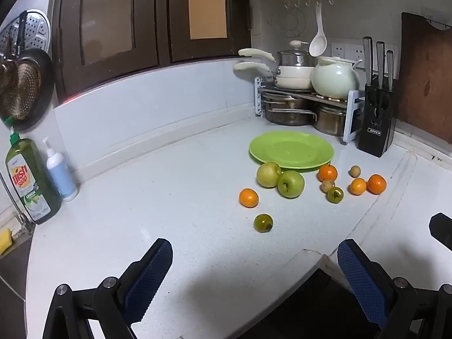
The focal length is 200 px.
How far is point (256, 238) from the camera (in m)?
0.296
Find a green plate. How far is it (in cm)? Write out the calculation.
Location: (292, 149)
Edges: (249, 146), (333, 153)
Span in pixels = sqrt((333 - 249)^2 + (153 - 146)^2) = 84 px
Actual span: about 21.9 cm
Distance from the camera = focal length * actual span / span in pixels = 200 * 21.9 / 84 = 52.1 cm
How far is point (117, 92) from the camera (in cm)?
43.5
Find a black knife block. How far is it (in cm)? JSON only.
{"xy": [377, 132], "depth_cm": 47.8}
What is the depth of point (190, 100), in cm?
60.8
